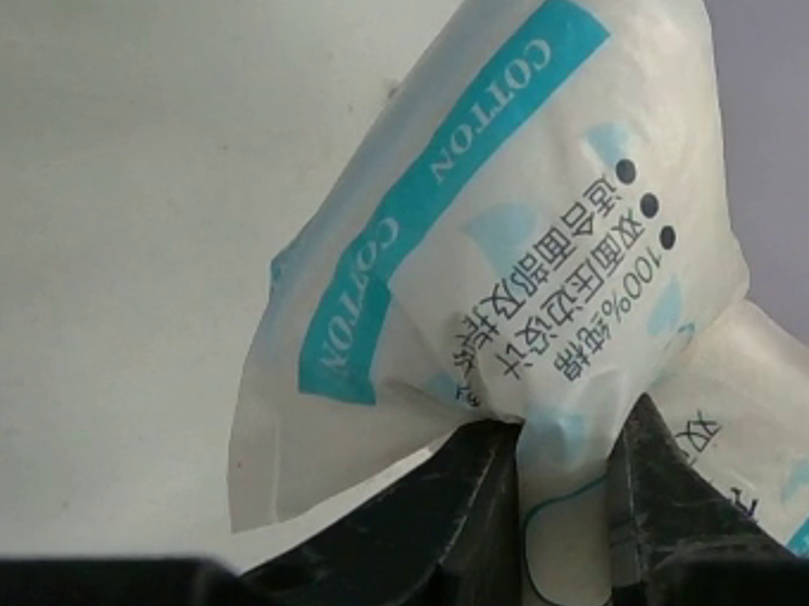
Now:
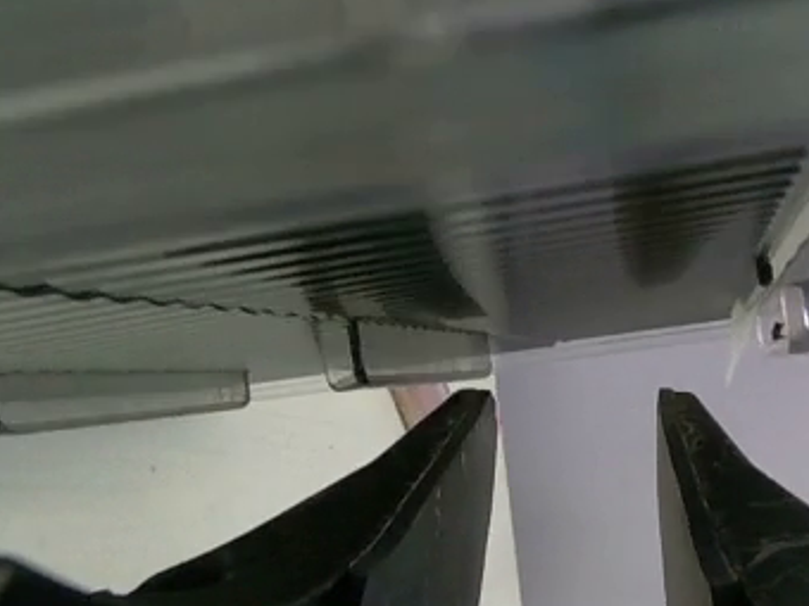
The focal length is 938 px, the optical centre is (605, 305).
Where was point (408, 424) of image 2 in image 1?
out of view
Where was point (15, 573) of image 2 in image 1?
on the gripper
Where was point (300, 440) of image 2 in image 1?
out of view
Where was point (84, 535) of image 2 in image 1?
out of view
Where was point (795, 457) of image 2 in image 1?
out of view
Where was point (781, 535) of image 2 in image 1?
on the gripper
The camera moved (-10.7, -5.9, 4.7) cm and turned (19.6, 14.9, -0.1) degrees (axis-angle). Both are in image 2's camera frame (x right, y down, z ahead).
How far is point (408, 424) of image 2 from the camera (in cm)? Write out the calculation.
In image 1: out of view, so can't triangulate
Depth: about 44.7 cm
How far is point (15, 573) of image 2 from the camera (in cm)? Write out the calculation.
In image 1: it moves with the camera, so can't triangulate
Depth: about 3.5 cm
